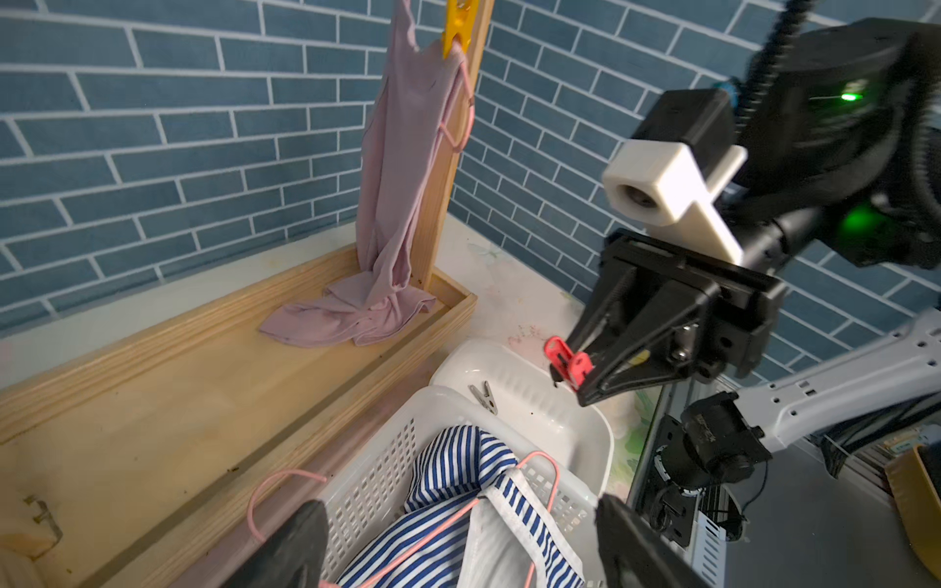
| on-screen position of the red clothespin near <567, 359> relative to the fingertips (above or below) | above |
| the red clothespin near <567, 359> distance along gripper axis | 10 cm |
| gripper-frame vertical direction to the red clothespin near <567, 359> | down |
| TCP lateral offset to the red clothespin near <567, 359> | 6 cm to the right |
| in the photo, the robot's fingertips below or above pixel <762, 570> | above |
